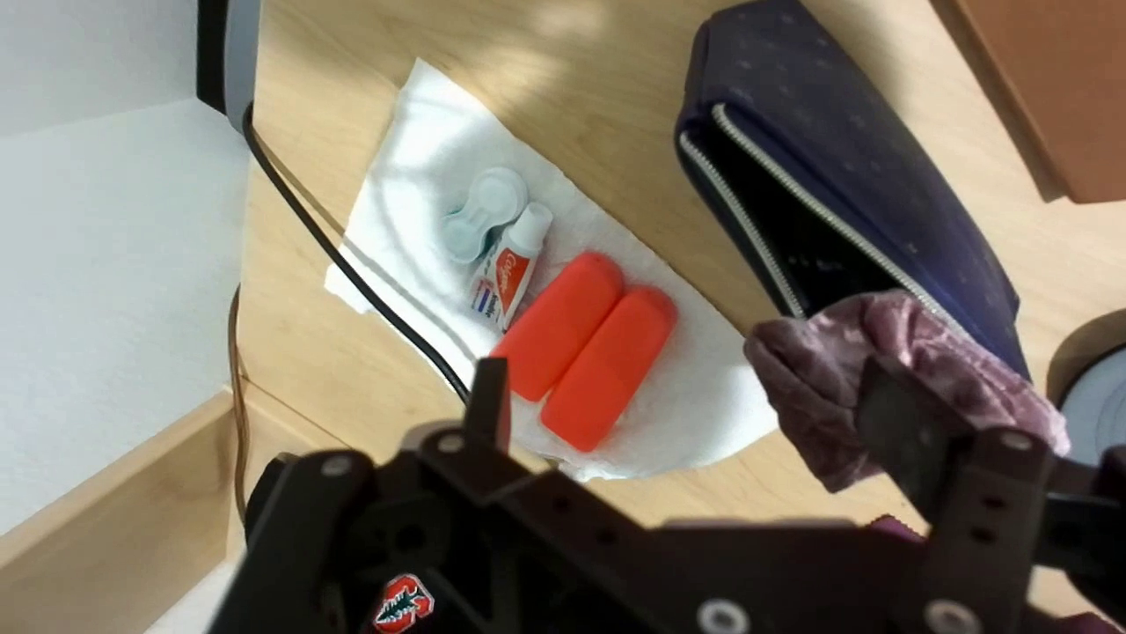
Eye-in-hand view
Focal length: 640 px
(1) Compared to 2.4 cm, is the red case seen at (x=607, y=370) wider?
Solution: Yes.
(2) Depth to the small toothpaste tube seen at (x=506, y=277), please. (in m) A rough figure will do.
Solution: Approximately 0.37 m.
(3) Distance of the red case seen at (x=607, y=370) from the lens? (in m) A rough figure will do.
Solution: Approximately 0.37 m.
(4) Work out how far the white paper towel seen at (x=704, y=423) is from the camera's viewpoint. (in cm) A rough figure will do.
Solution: Approximately 37 cm.
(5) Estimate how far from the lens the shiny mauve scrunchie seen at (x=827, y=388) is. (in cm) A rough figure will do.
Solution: Approximately 18 cm.
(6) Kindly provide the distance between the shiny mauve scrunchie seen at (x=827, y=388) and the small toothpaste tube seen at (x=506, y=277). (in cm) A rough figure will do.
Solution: Approximately 22 cm.
